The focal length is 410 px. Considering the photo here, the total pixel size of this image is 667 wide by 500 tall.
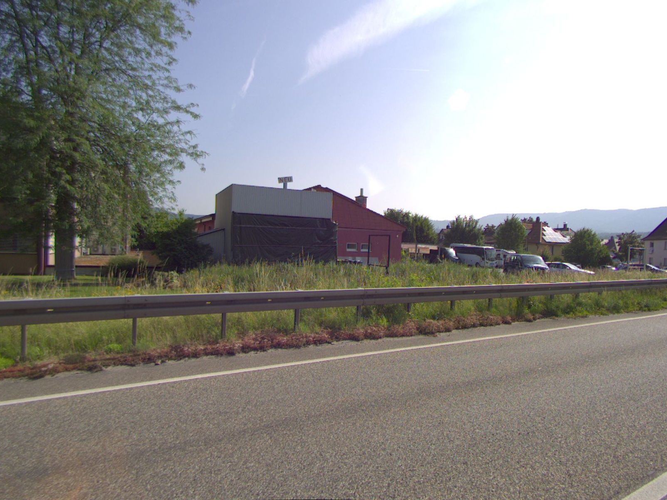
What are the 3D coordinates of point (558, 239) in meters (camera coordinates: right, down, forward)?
(41.05, -1.86, 77.05)

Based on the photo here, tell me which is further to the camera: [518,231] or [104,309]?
[518,231]

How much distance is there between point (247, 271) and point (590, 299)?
42.2 feet

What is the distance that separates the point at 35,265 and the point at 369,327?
25.9 m

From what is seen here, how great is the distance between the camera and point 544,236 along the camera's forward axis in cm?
7629

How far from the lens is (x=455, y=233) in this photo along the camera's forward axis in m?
68.5

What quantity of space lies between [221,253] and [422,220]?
51684 millimetres

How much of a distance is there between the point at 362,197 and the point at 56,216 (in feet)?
77.8

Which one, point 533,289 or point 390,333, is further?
point 533,289

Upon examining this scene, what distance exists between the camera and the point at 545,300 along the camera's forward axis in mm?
11381

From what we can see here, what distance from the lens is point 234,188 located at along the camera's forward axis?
73.4 ft

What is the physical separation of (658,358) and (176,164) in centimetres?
2118

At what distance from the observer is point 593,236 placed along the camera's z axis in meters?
71.5

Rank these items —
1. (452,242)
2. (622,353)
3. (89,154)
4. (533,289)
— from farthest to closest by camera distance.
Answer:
(452,242) → (89,154) → (533,289) → (622,353)

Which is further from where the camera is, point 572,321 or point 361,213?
point 361,213

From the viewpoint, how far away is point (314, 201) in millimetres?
24446

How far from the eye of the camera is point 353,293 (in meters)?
7.51

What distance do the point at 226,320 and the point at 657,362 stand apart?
6642 mm

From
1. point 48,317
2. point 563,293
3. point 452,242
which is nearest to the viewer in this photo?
point 48,317

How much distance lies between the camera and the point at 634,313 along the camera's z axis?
1140cm

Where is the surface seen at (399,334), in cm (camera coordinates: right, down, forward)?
(122, 151, 767)

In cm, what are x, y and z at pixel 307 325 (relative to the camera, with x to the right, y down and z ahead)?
(-49, 132, 746)

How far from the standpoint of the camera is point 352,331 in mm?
7420
